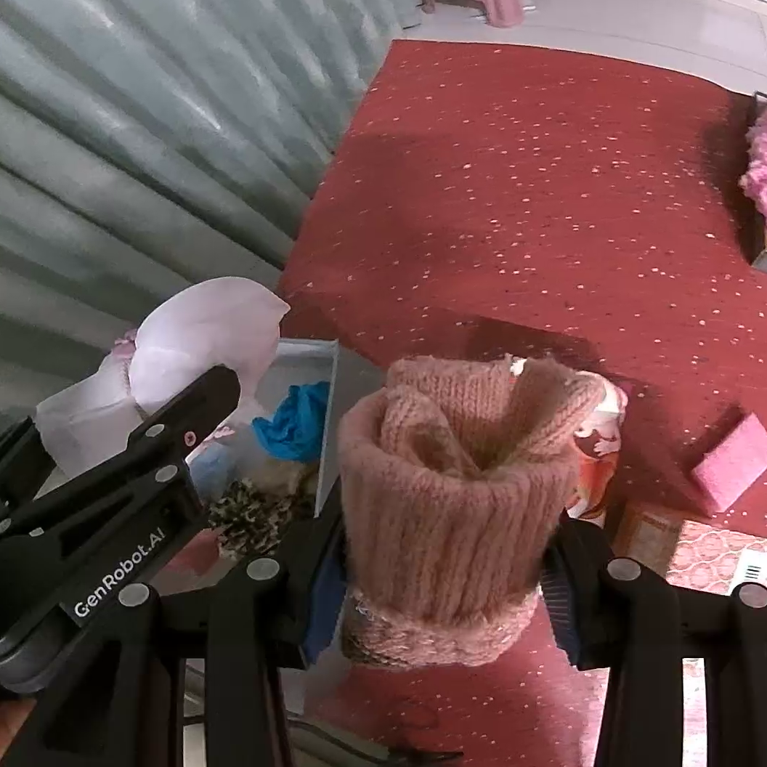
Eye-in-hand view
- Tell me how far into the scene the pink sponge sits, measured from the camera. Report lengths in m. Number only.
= 0.283
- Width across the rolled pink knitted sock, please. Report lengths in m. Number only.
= 0.045
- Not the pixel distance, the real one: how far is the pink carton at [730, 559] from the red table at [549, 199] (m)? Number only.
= 0.326
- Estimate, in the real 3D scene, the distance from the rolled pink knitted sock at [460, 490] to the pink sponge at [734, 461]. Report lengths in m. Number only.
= 0.303
